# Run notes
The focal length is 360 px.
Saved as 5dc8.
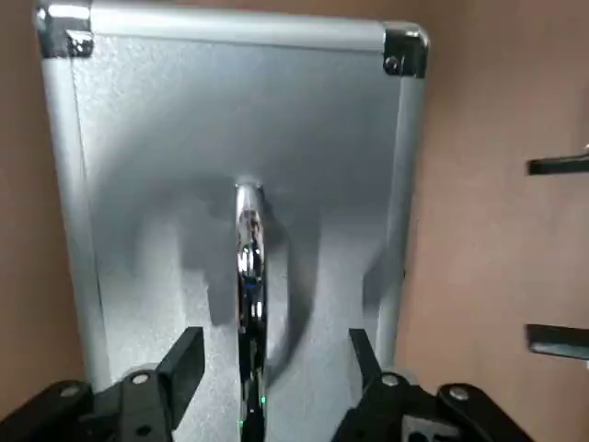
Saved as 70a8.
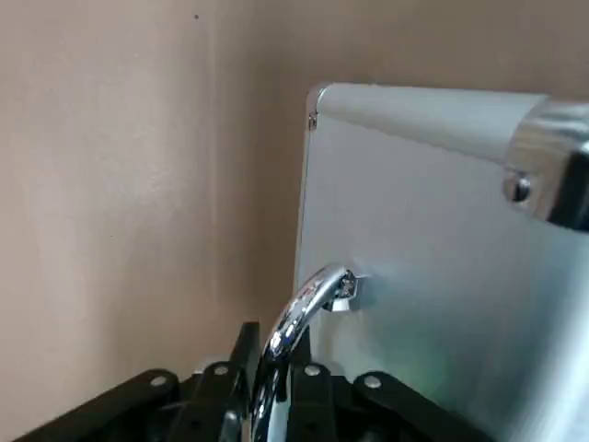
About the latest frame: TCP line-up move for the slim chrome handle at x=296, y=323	9 millimetres to the right, 13 millimetres up.
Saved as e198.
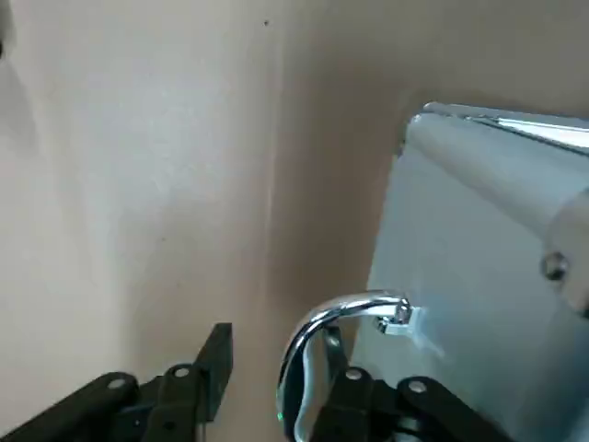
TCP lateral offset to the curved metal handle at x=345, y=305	31 millimetres to the right.
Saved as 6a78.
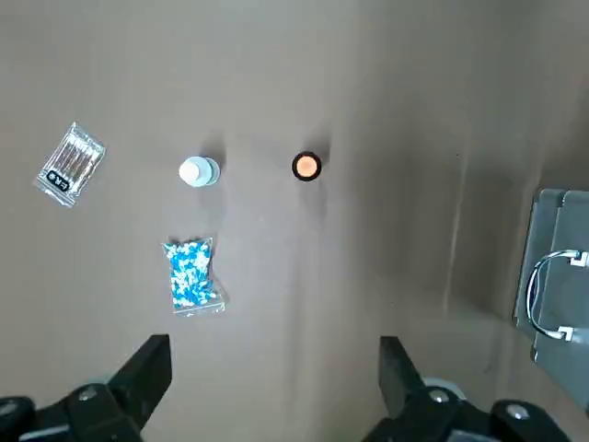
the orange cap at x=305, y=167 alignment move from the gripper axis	16 millimetres to the right, 89 millimetres up.
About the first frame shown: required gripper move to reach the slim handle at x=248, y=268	8 millimetres to the left, 39 millimetres up, 26 millimetres back.
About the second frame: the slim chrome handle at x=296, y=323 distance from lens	143 millimetres.
